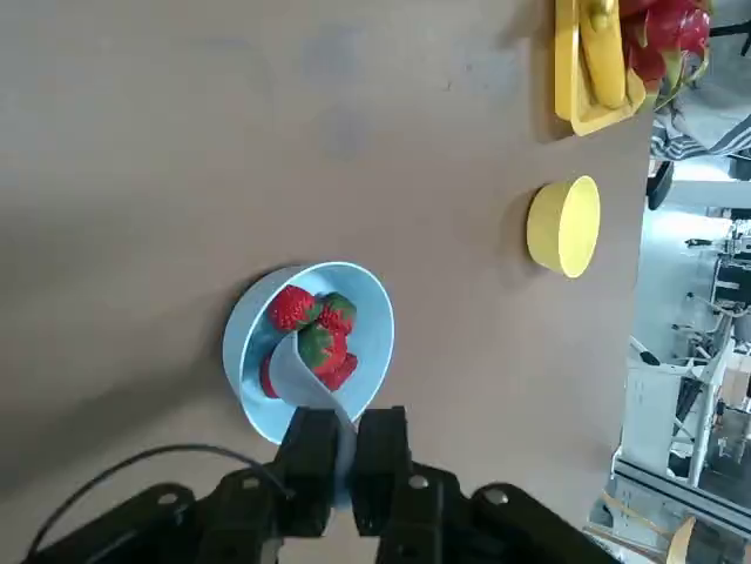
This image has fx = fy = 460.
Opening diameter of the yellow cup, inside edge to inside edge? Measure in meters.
0.11 m
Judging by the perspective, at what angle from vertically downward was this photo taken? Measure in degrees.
46°
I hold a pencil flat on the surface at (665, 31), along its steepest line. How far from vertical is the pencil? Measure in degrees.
20°
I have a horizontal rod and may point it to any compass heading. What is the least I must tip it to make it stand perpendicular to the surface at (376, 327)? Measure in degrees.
19°
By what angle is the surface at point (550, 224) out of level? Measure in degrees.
76°
